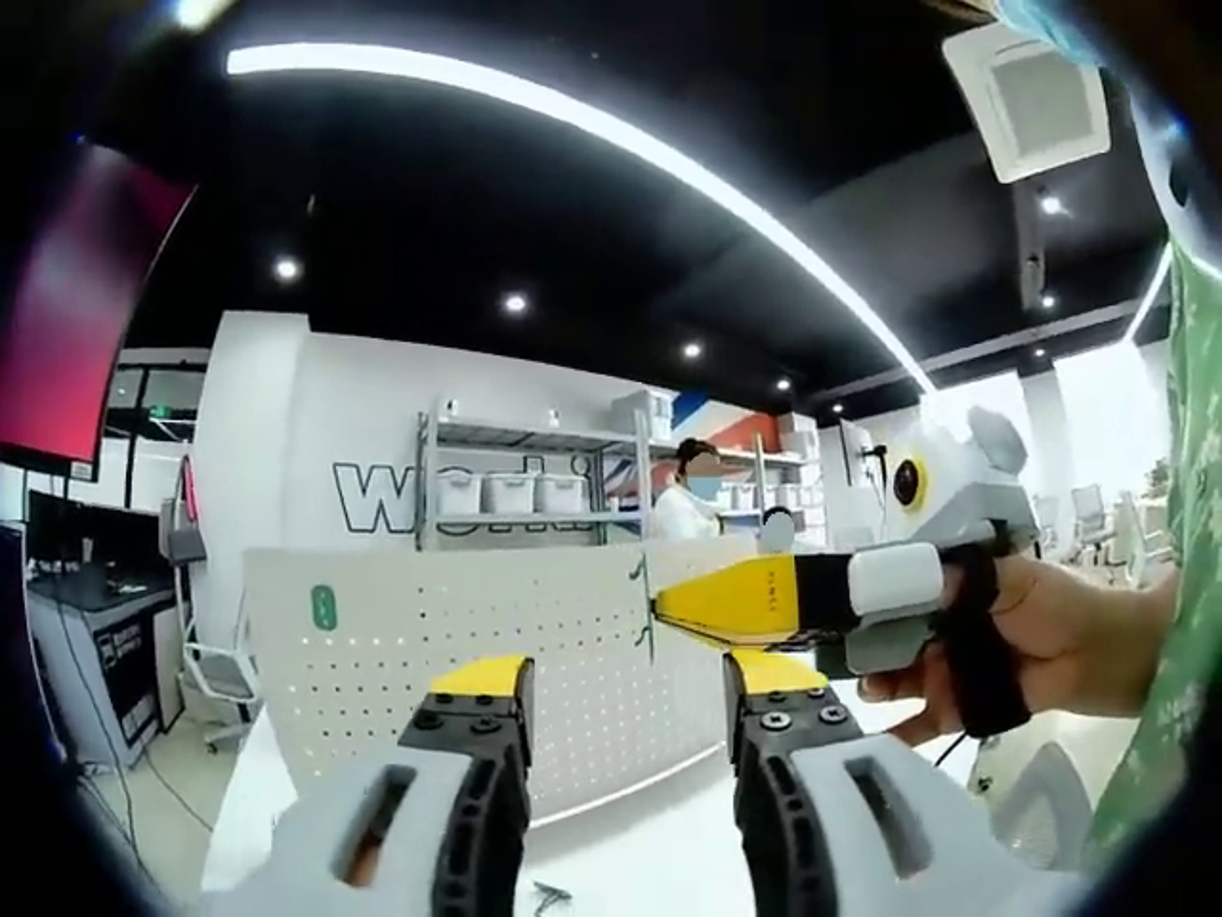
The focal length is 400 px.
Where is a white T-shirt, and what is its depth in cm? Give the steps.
Location: (680, 516)
Opposite edges: (653, 511), (715, 511)
Apparent span = 715 - 653 = 62 px
Actual span ≈ 29.7 cm
Depth = focal length × actual span / apparent span = 400 × 29.7 / 62 = 191.6 cm
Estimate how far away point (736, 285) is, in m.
2.917
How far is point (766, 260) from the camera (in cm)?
260.9
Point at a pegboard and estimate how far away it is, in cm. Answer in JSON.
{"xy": [621, 715], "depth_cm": 45.8}
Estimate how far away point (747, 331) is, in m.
3.581
